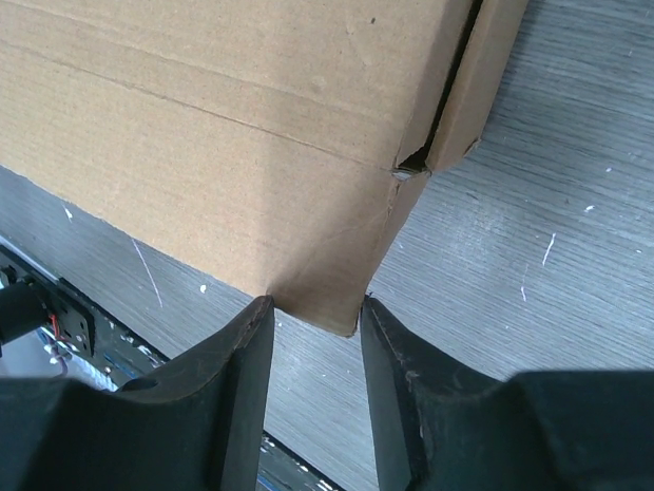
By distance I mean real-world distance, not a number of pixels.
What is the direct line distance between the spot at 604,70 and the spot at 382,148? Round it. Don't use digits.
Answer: eleven centimetres
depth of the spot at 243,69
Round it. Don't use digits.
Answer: twelve centimetres
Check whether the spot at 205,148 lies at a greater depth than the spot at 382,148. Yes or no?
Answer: yes
